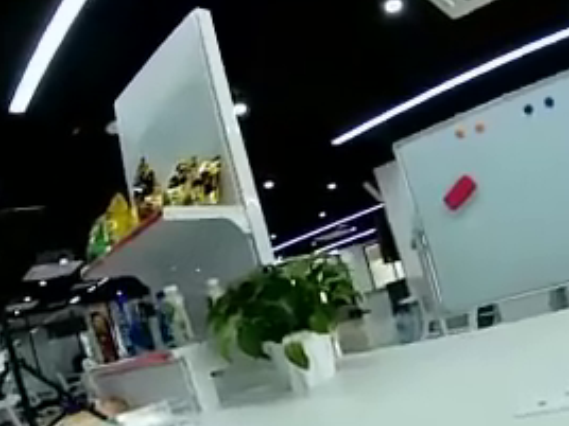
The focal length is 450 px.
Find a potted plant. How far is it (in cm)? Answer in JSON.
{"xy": [281, 312], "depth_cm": 95.1}
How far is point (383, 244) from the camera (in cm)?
558.5
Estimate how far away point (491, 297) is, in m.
1.29
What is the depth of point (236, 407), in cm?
99.3
